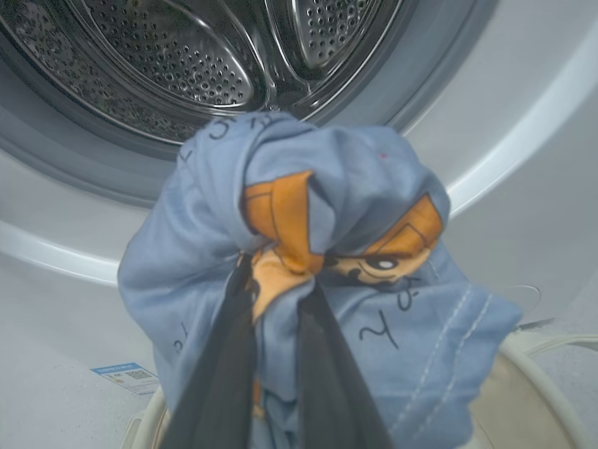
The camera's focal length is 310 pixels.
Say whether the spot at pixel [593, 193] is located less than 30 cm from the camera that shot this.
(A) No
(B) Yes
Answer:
(B)
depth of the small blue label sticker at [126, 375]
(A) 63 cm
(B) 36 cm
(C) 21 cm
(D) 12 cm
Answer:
(B)
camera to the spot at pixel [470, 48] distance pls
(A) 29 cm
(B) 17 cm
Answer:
(B)
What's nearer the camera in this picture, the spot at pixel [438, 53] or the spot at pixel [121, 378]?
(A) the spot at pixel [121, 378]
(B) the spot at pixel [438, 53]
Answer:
(B)
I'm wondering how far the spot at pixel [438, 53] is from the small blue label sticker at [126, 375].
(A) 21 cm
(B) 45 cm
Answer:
(B)
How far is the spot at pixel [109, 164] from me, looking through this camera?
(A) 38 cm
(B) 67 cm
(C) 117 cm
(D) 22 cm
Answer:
(D)
